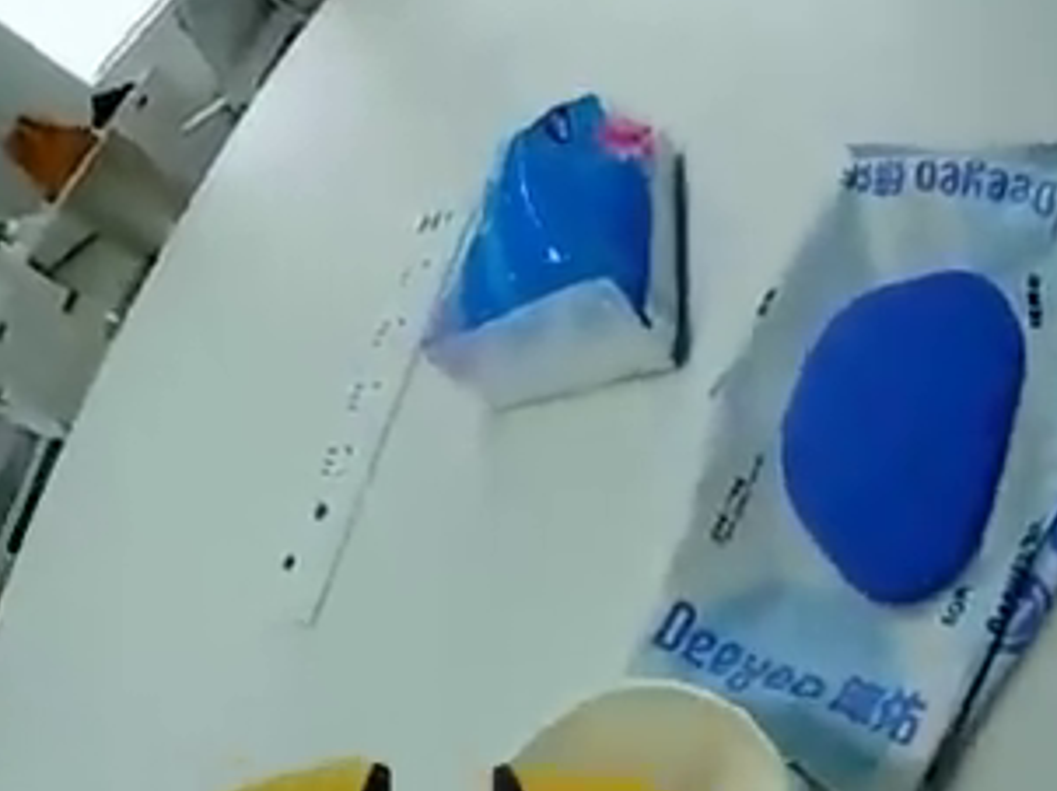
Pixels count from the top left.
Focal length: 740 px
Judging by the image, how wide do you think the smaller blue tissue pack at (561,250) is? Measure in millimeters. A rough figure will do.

~99 millimetres.

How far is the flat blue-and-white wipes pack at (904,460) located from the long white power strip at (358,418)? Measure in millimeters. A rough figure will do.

~301 millimetres.

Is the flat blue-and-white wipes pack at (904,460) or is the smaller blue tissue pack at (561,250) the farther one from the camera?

The smaller blue tissue pack.

